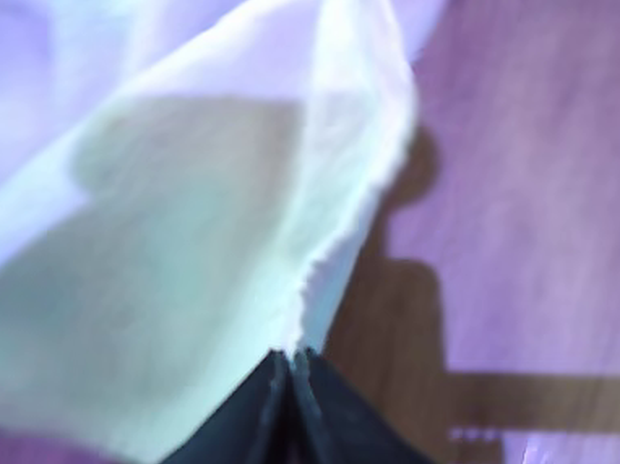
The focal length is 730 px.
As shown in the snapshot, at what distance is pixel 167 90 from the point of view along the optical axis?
7.73 inches

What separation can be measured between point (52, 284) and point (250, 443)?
12.3cm

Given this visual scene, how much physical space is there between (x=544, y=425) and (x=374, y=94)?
100mm

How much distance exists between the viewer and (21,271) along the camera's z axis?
0.652ft

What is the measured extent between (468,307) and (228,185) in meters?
0.07

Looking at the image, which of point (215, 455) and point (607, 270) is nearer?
point (215, 455)

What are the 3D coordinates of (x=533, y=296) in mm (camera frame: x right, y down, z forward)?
(60, 17, 204)

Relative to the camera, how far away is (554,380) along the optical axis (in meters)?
0.20

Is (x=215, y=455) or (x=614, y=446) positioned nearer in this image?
(x=215, y=455)

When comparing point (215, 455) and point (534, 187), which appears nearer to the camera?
point (215, 455)

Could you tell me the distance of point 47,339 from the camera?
20.2 cm

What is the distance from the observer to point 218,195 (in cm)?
20.3

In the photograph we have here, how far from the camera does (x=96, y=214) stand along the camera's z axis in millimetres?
200

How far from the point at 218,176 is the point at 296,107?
1.14 inches

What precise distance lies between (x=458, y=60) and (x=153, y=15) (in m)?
0.09

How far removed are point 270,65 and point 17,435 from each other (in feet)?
0.44

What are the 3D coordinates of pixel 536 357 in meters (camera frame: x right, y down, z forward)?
(0.060, 0.034, 0.202)

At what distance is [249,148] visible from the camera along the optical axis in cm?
20.2

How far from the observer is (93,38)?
0.682 feet

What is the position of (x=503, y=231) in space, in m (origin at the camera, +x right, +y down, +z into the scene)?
(0.054, 0.000, 0.207)

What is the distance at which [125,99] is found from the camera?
0.20 meters
